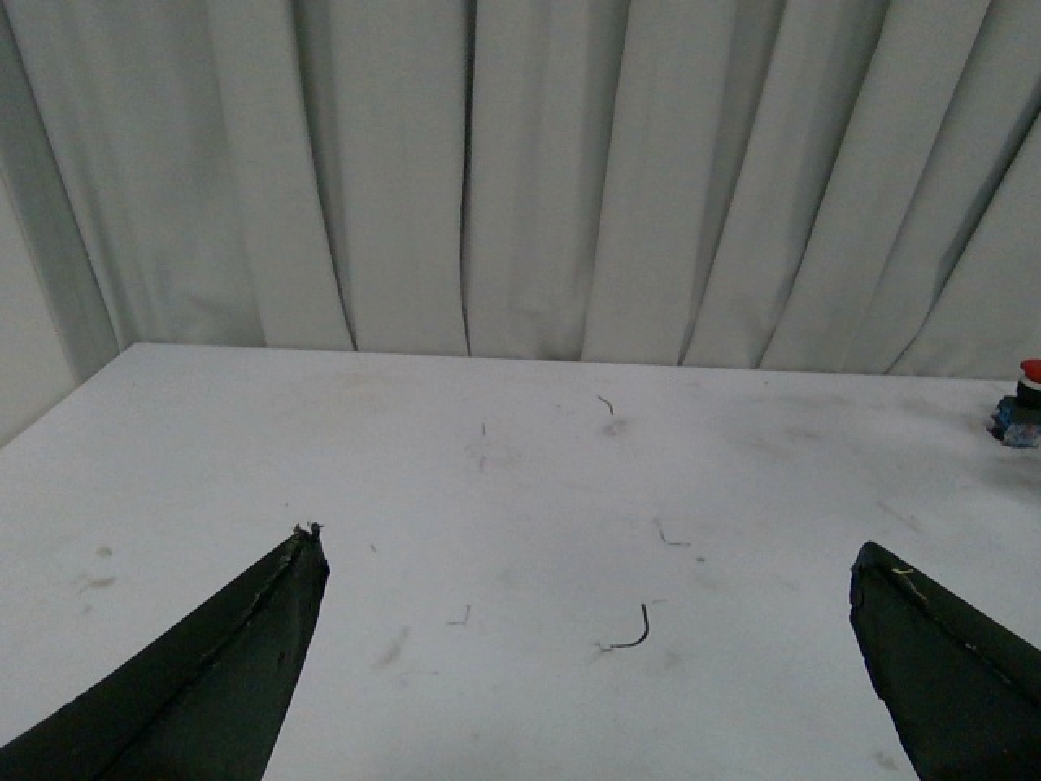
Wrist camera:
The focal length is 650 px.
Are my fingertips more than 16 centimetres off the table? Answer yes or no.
Yes
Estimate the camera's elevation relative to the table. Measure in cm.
Around 33.2 centimetres
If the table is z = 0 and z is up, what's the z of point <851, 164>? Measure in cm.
Around 22.8 centimetres
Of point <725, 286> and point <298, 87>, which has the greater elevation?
Point <298, 87>
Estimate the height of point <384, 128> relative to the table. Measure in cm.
Around 24.0 centimetres
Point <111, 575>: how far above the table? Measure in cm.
Around 0.0 centimetres
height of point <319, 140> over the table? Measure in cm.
Around 22.6 centimetres
